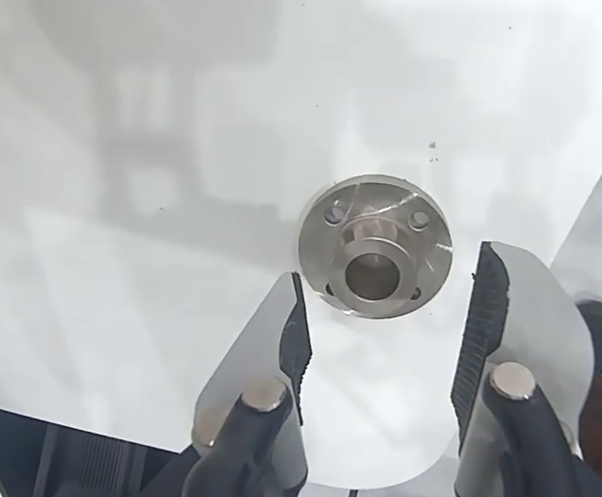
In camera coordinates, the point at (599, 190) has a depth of 72 centimeters.
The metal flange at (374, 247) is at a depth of 15 centimeters.
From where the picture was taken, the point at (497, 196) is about 15 centimeters away.
